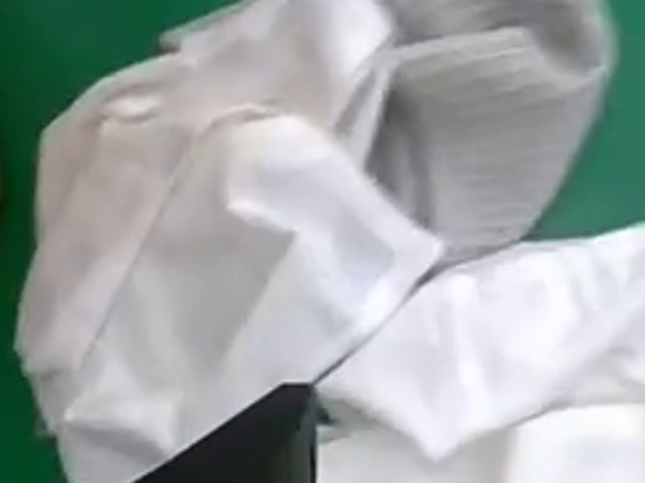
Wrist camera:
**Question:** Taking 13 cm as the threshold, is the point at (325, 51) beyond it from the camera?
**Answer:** yes

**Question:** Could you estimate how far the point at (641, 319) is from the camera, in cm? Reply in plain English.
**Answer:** In this image, the depth of the point at (641, 319) is roughly 29.7 cm.

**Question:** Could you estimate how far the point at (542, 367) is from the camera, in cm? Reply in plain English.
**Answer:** The point at (542, 367) appears at a camera distance of 30.0 cm.

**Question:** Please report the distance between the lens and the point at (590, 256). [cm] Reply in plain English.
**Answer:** From the lens, the point at (590, 256) is about 31.7 cm away.

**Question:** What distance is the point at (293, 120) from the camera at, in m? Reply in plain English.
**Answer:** Measured from the camera, the point at (293, 120) is 0.312 m away.

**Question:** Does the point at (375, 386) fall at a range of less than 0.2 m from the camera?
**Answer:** no

